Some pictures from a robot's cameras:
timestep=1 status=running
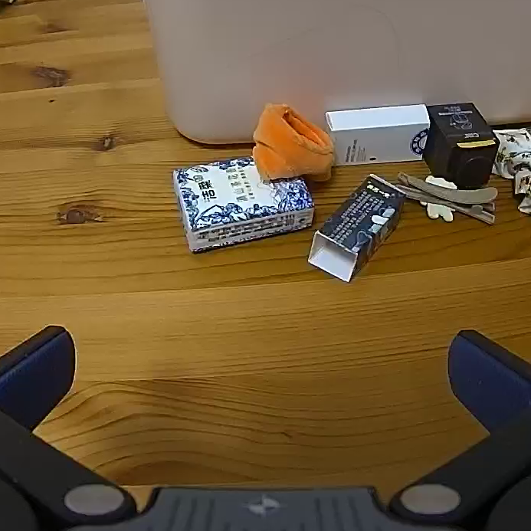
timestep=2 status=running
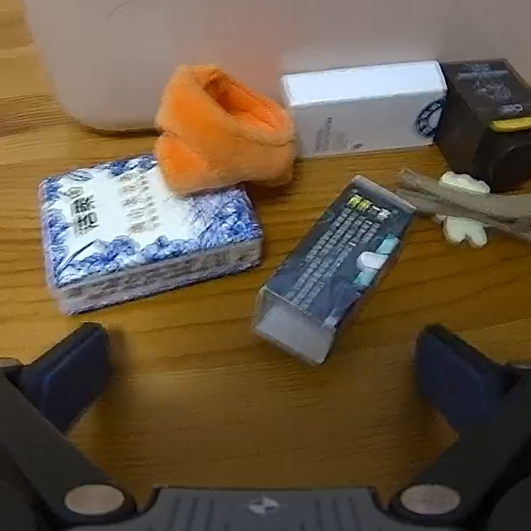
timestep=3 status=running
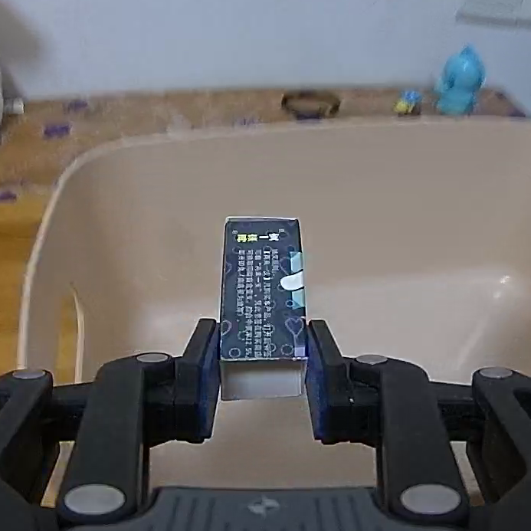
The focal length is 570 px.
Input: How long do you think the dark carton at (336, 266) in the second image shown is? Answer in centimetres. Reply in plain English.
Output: Probably 5.8 cm.
